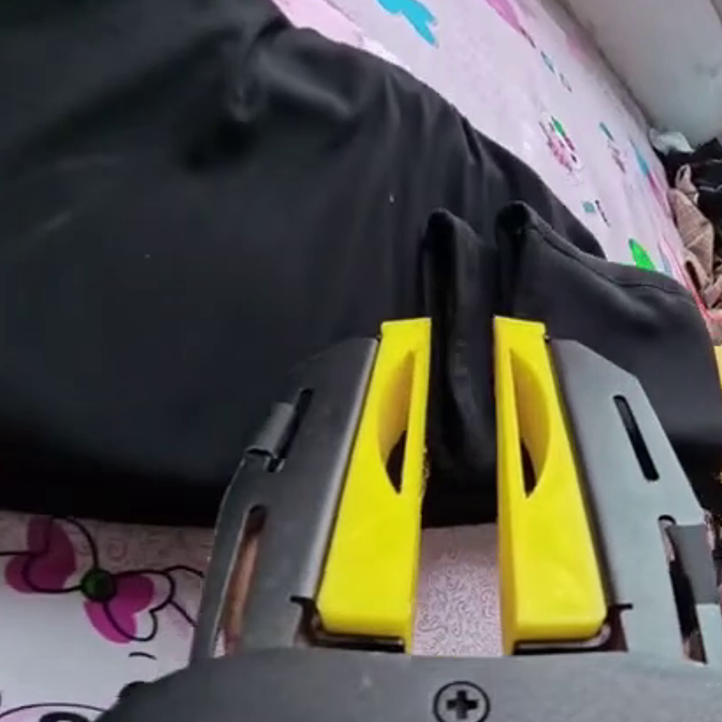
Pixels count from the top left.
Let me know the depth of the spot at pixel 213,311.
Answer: 16.8 centimetres.
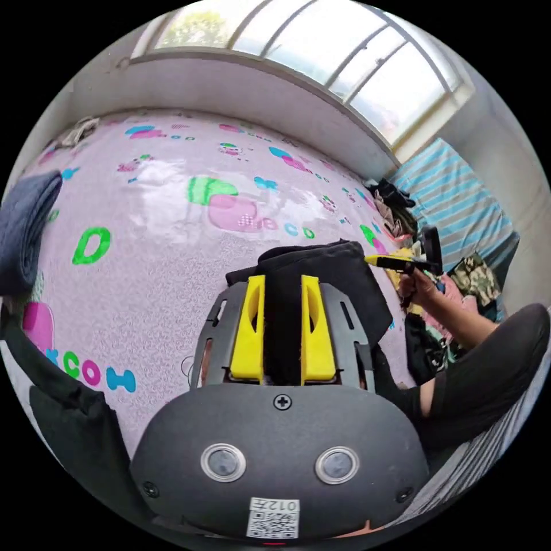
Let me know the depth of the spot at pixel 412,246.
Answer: 106.0 centimetres.
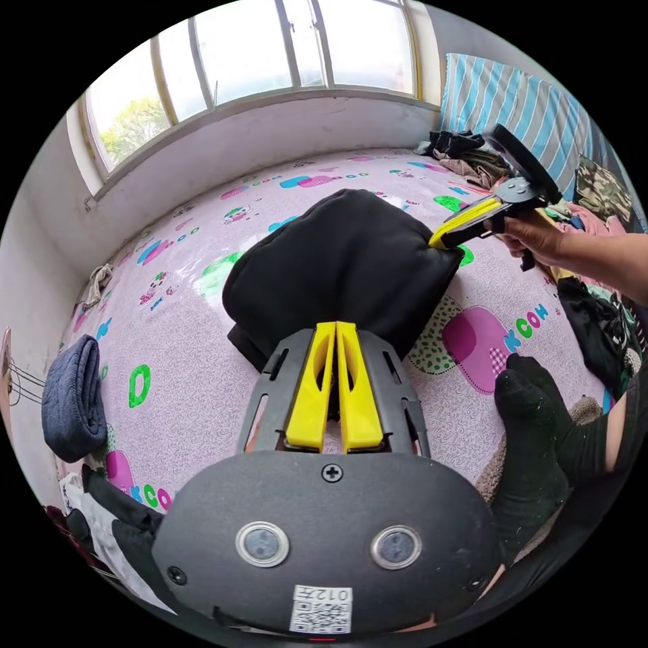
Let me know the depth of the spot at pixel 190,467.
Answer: 20.5 centimetres.
